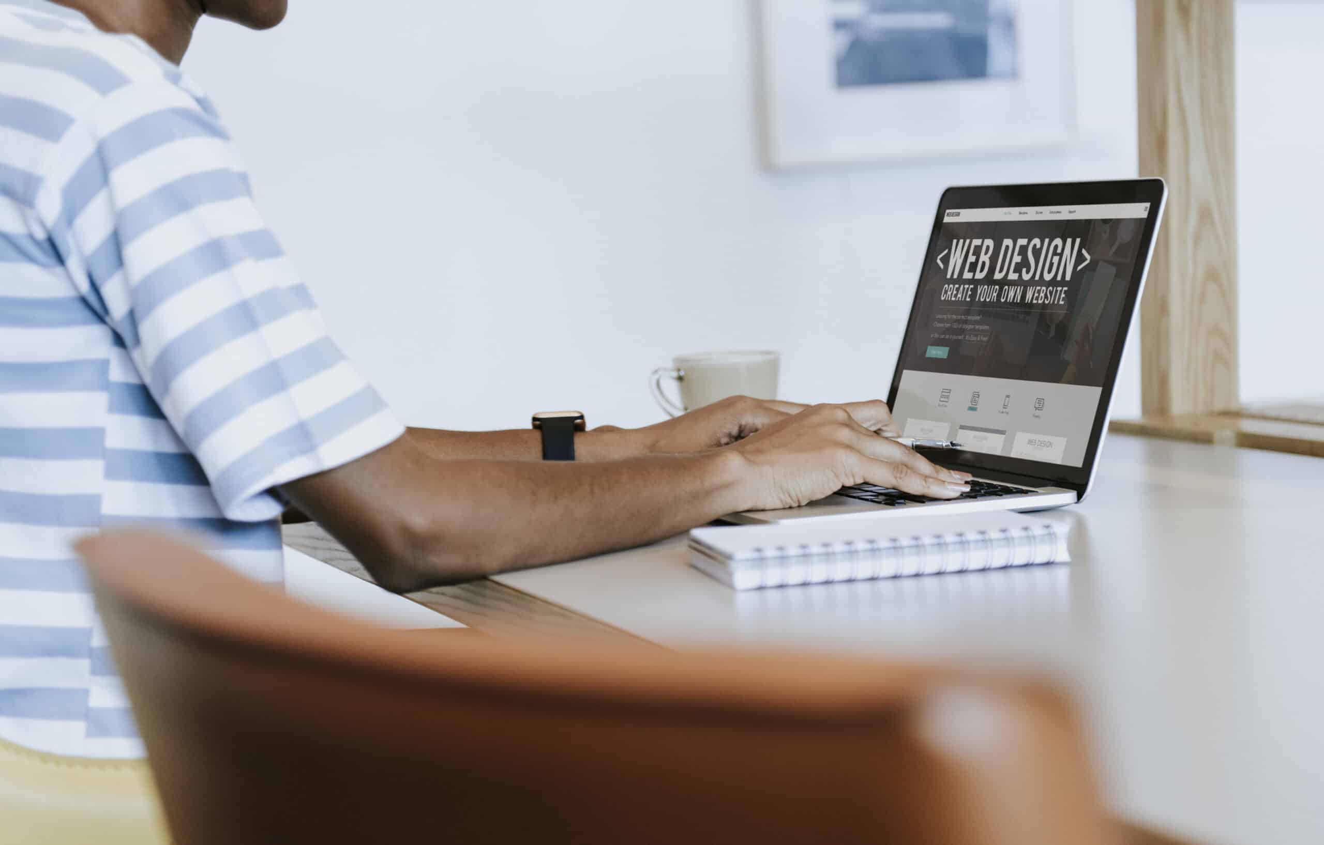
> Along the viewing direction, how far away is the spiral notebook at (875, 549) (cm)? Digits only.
113.2
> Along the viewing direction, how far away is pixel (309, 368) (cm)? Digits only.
111.0
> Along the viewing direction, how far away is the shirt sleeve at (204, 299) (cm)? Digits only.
109.4
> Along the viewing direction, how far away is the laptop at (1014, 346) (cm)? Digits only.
142.8
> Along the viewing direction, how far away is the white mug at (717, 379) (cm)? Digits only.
163.0
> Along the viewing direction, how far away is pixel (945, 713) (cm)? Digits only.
62.6
